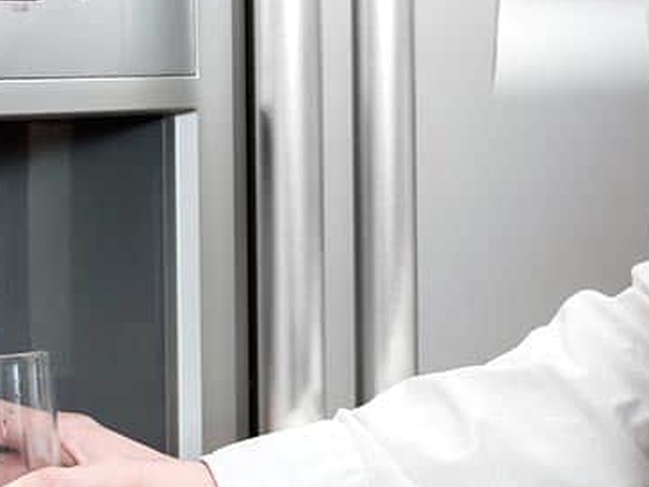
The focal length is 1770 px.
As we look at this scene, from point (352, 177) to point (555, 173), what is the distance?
177 mm

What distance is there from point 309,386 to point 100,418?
0.39ft

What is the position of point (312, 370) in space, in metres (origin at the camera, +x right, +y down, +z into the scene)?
(-0.01, 0.07, 0.99)

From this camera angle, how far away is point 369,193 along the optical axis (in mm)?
1013

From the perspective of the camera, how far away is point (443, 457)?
979 millimetres

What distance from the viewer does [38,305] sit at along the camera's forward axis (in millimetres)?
971

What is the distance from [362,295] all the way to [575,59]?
24cm

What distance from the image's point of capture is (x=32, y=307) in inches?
38.2

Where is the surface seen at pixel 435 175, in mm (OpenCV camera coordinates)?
(67, -41, 1061)

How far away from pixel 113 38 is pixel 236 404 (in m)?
0.22

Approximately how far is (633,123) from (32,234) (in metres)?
0.44

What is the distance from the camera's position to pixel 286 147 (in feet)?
3.20

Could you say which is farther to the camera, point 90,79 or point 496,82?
point 496,82

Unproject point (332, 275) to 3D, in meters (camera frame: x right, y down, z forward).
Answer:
(0.00, 0.02, 1.01)

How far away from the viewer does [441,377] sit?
3.27 feet

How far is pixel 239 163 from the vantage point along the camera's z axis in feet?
3.23

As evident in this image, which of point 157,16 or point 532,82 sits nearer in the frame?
point 157,16

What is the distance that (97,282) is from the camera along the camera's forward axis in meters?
0.99

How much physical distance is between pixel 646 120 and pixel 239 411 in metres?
0.38

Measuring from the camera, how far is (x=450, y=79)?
106 cm
